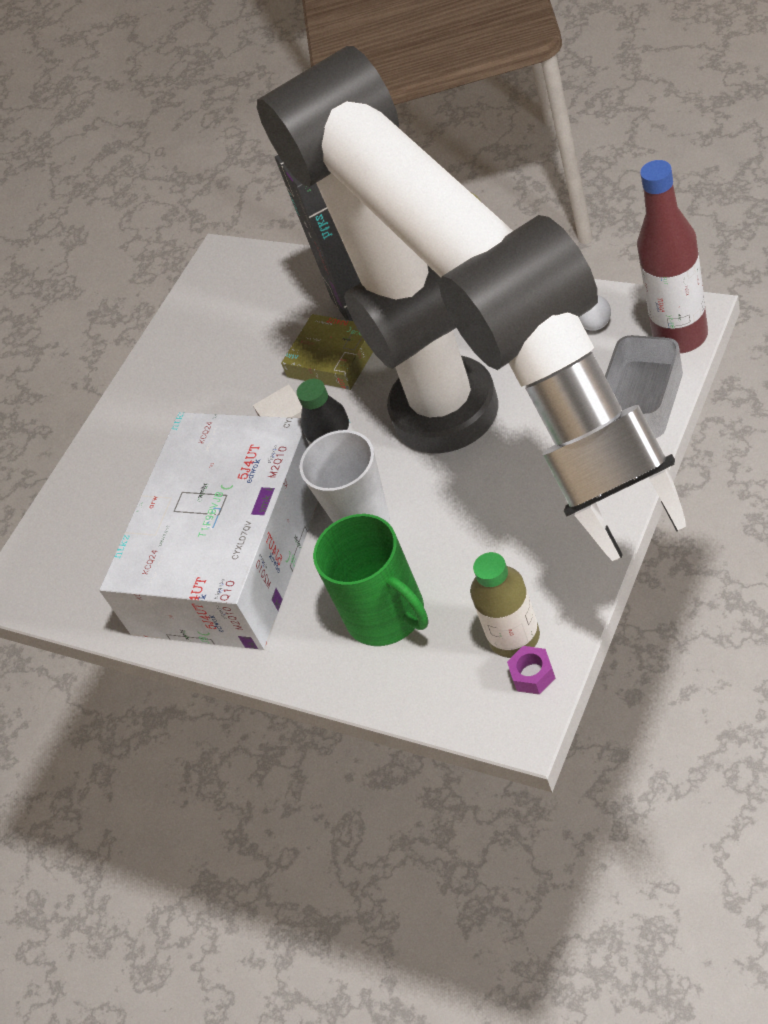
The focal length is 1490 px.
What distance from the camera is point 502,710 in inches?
54.91

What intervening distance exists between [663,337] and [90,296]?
185.5cm

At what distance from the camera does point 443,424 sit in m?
1.583

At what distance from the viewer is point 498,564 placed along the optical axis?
1.349 metres

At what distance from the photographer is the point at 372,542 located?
1.471m

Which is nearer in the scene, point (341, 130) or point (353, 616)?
point (341, 130)

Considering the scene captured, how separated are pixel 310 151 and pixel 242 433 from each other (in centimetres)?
35.6

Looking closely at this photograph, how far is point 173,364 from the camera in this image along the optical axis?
70.98 inches

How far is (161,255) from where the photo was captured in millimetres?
3198

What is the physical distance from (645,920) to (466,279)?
116.9 centimetres

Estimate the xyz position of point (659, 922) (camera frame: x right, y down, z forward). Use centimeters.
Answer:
(37.8, 56.3, 204.0)

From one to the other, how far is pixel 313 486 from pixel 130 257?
1.883 metres

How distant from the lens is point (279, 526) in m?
1.522

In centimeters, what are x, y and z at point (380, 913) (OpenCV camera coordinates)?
(-0.5, 58.2, 215.4)

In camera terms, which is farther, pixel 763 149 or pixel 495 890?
pixel 763 149

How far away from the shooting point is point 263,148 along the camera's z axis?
3.335 metres
